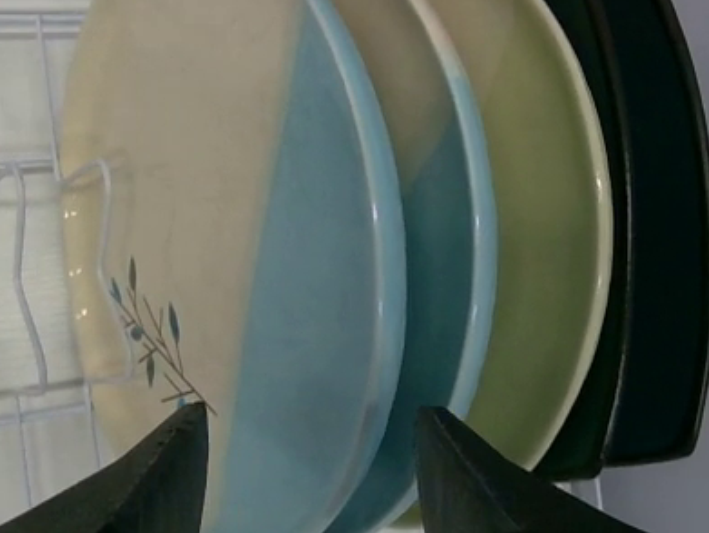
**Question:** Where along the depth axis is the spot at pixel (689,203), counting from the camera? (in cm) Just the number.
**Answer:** 20.3

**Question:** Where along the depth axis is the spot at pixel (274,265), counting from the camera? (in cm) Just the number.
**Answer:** 19.8

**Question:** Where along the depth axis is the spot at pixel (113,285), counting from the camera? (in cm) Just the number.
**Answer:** 28.3

